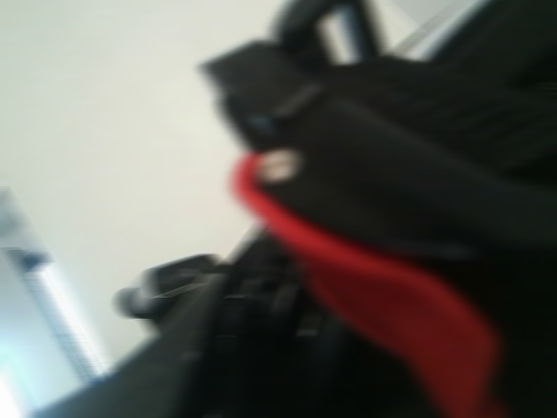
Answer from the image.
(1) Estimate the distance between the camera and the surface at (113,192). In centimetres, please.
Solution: about 82.5 cm
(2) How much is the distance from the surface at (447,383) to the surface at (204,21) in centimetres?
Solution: about 83.2 cm
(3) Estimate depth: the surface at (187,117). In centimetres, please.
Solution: about 78.7 cm
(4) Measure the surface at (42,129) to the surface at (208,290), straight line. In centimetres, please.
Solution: about 95.3 cm
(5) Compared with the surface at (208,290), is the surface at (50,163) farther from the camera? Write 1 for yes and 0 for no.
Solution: 1
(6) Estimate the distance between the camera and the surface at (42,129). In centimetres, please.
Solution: about 91.3 cm
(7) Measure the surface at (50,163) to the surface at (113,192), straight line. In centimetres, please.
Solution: about 17.8 cm
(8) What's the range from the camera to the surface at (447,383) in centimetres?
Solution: about 6.5 cm
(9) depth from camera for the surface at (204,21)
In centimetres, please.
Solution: about 80.5 cm
